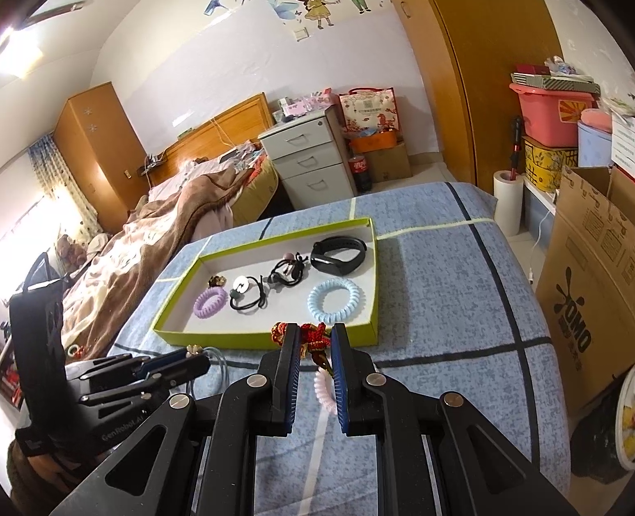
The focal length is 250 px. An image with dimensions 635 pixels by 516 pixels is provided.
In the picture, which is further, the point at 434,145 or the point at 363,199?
the point at 434,145

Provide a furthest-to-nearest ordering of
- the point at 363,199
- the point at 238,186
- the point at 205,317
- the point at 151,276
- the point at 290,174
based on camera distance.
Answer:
the point at 290,174 → the point at 238,186 → the point at 151,276 → the point at 363,199 → the point at 205,317

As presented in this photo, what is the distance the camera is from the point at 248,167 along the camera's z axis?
4.634 feet

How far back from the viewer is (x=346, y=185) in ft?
4.596

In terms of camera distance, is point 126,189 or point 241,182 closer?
point 241,182

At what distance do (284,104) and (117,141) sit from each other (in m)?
1.694

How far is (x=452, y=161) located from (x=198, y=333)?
141.7cm

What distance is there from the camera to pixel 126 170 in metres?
1.783

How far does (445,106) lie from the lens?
0.924m

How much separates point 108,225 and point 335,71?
2.588 metres

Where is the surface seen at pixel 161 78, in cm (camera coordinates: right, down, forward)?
(-134.3, -159.5, 146.5)

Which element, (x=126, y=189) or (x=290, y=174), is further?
(x=126, y=189)

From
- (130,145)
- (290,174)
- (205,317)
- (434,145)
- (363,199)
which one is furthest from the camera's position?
(130,145)

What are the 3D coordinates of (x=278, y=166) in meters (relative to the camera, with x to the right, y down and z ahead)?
(-0.223, -0.523, 1.371)

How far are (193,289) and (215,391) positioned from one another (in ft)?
0.623

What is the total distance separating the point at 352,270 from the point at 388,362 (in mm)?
115

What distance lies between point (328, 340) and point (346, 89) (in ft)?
5.705

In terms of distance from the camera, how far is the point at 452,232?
0.858 feet

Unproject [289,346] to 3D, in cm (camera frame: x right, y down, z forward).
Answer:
(-1.1, 3.6, 9.7)

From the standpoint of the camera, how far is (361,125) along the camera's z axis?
1.402m

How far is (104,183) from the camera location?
1.643m

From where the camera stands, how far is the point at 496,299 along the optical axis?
17.7 centimetres

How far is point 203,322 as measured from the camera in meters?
0.297
